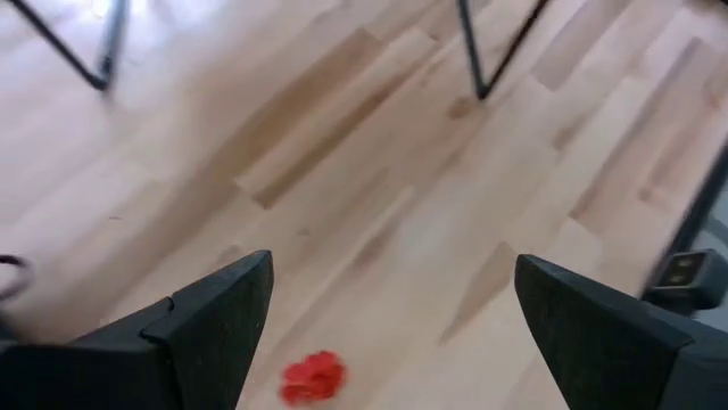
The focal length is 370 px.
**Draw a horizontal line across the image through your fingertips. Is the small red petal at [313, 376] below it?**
Yes.

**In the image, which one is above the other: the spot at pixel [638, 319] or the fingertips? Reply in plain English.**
In the image, the fingertips are above the spot at pixel [638, 319].

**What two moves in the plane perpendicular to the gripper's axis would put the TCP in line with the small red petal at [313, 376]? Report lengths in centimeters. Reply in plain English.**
To line the gripper up with the small red petal at [313, 376] in its own frame, it should move 5.4 centimeters to the left and 17.5 centimeters down.

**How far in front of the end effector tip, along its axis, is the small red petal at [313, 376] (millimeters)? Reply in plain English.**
The forward offset of the small red petal at [313, 376] from the gripper's fingertips along the approach axis is 137 millimeters.

